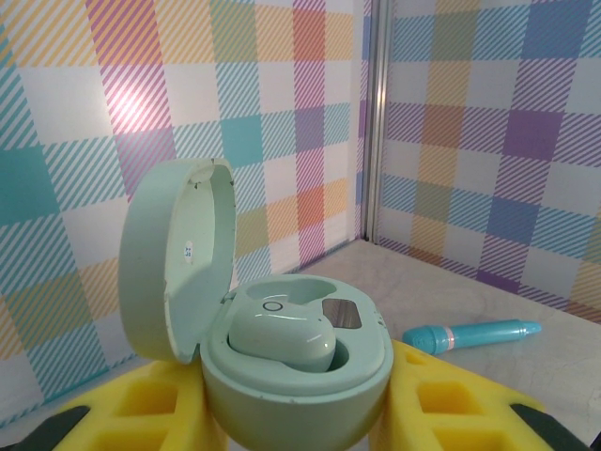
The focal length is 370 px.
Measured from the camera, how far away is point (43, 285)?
0.490 meters

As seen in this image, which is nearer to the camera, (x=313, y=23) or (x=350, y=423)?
(x=350, y=423)

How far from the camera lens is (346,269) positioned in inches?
32.61

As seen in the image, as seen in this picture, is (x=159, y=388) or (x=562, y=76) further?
(x=562, y=76)

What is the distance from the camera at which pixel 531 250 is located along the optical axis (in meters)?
0.750

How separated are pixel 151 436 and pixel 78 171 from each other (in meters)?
0.515

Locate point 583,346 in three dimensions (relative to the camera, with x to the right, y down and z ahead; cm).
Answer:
(46.4, 19.2, 58.6)

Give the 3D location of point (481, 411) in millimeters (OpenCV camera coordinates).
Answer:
(31, 31, 61)

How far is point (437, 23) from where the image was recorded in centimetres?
75.0

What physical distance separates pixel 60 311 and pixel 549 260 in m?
0.868

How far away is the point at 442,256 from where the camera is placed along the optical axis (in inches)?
35.33

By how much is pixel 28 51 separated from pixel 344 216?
0.704 metres

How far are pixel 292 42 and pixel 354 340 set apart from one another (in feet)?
2.309

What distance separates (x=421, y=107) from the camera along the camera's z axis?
82.7 centimetres

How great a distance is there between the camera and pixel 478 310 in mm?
678

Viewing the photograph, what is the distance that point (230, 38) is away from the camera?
588 millimetres

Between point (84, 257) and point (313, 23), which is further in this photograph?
point (313, 23)
